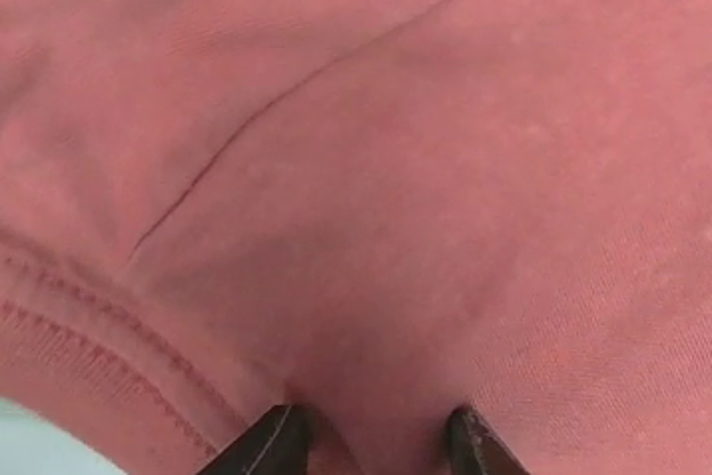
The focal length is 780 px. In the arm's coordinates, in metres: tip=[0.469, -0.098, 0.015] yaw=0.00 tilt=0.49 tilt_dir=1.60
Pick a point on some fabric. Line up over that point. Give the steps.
Fabric: at (611, 126)
Where the gripper would land: (374, 420)
Error right in the image: about 0.040 m
Error up in the image: about 0.056 m
Image right, in the arm's axes = (cos(yaw), sin(yaw)) = (cos(0.00), sin(0.00)) = (1.000, 0.000)
Image up, in the arm's axes = (-sin(yaw), cos(yaw)) = (0.000, 1.000)
Move = error right * image right + error up * image up = 0.040 * (1.000, 0.000) + 0.056 * (0.000, 1.000) = (0.040, 0.056) m
Target = tip + move = (0.469, -0.098) + (0.040, 0.056) = (0.509, -0.042) m
Distance to move = sqrt(0.040^2 + 0.056^2) = 0.069 m
Already lined up (within 0.02 m)? 0.069 >= 0.02, so no
